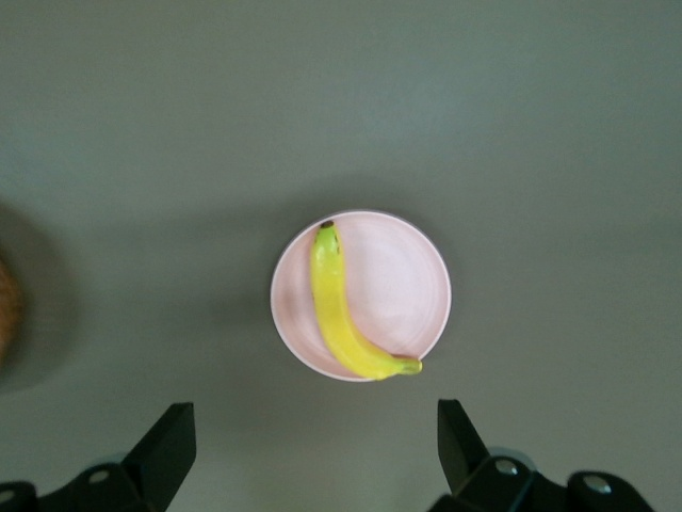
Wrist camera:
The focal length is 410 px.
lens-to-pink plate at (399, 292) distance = 47.1 centimetres
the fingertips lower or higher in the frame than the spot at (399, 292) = Lower
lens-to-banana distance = 45.9 centimetres
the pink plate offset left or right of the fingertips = Right by 7.7 centimetres
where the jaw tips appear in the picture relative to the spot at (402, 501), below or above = Above
